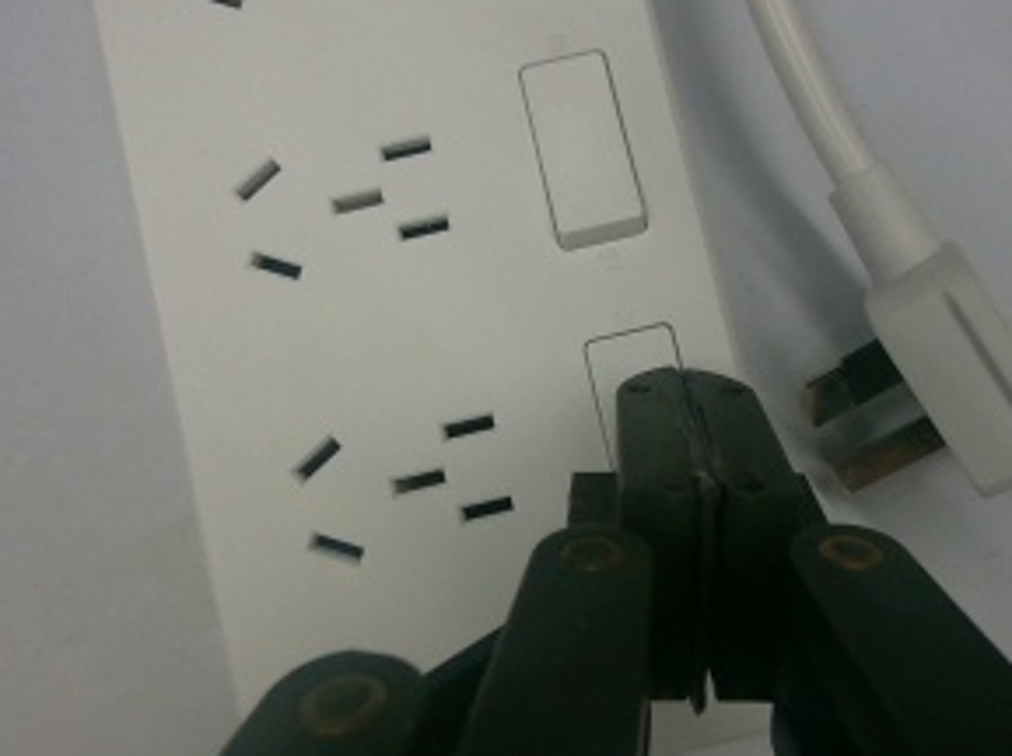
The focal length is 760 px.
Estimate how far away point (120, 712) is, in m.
0.137
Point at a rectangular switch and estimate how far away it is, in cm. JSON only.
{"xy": [593, 197], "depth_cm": 11.6}
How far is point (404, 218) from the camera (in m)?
0.116
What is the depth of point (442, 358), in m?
0.115
